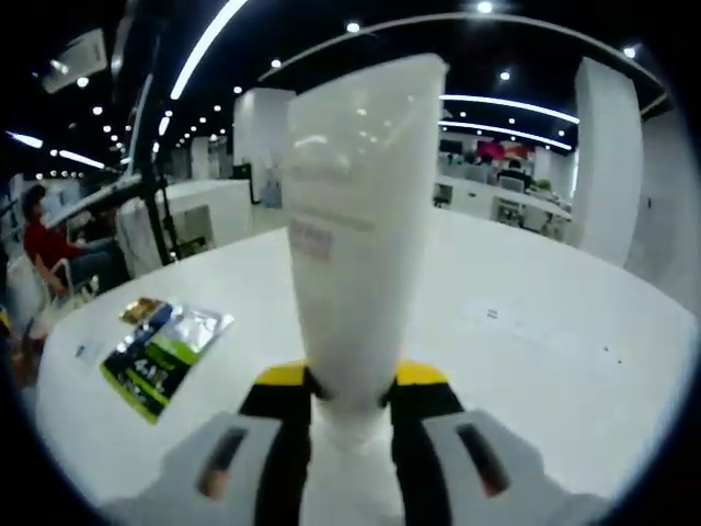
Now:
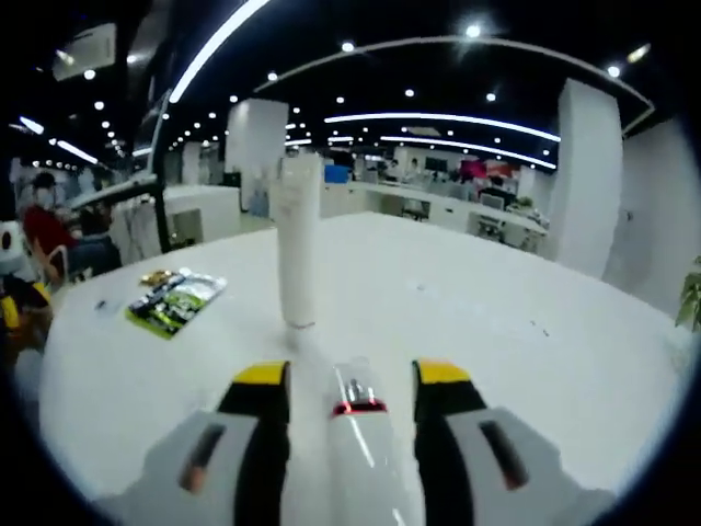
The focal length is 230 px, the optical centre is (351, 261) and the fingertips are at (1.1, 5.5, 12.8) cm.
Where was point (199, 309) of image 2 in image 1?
[191, 365]
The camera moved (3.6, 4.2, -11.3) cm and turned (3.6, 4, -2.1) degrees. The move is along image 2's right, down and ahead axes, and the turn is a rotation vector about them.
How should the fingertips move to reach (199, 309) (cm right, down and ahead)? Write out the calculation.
Same point in image 1: (191, 365)
Lens distortion: too large to triangulate
Depth by eye ≈ 25.7 cm
Right of the camera ≈ -20.6 cm
Down from the camera ≈ 6.5 cm
From the fingertips = (right, down, depth) − fingertips = (-20.6, 6.5, 25.7) − (1.1, 5.5, 12.8) = (-21.7, 1.0, 12.9) cm
Between the fingers? no
